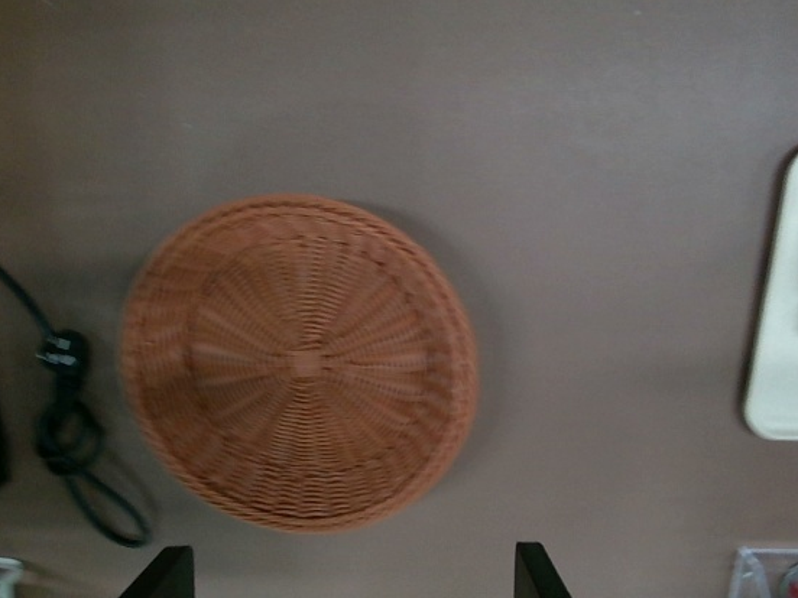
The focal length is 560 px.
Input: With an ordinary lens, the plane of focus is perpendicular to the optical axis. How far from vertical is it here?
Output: 77 degrees.
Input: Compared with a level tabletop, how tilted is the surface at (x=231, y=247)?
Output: 51 degrees.
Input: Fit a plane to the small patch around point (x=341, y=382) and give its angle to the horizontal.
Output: 1 degree.
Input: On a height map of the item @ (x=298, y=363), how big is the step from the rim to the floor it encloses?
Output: 4.2 centimeters.
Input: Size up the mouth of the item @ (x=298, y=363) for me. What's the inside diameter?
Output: 27.4 centimeters.
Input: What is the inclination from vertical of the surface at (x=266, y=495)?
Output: 34 degrees.
